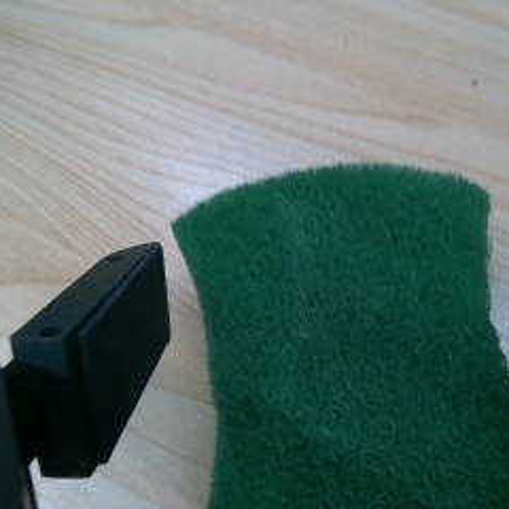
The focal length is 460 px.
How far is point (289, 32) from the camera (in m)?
0.178
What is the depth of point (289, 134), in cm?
15.7
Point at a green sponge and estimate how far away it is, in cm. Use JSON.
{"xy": [372, 414], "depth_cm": 8.8}
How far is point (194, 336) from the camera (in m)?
0.127
